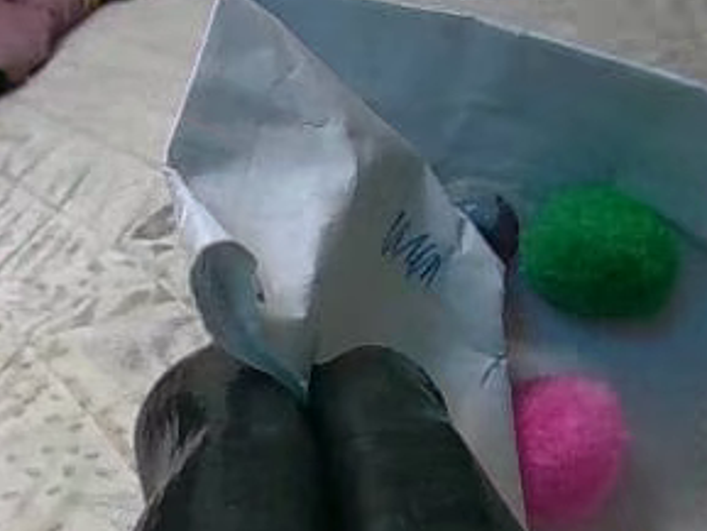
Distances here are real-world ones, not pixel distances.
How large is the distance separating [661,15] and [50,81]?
2.050 ft

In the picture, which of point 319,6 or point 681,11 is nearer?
point 319,6

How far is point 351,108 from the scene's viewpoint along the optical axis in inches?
4.60

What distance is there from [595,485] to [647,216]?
0.036 metres

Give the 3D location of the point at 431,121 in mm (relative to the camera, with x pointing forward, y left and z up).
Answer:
(135, -10, 19)

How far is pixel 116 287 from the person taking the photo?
0.607 meters

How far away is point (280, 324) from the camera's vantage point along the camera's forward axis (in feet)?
0.314

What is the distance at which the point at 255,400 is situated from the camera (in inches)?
3.35

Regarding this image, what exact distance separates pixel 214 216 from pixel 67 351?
0.465 meters

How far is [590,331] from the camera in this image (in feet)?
0.461

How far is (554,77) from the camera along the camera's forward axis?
0.438 ft

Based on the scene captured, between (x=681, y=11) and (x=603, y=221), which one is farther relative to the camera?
(x=681, y=11)

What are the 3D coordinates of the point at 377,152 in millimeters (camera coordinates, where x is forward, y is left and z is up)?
(117, -2, 13)

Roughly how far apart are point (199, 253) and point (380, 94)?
47mm

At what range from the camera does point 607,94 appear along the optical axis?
13.4 cm

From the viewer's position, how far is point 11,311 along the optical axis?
591 millimetres

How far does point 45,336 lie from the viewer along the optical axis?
1.828 ft

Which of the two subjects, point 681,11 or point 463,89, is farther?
point 681,11

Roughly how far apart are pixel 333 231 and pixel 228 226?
11mm

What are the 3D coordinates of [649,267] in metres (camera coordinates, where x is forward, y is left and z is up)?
(0.137, -0.038, -0.001)

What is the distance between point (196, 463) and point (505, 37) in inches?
3.11
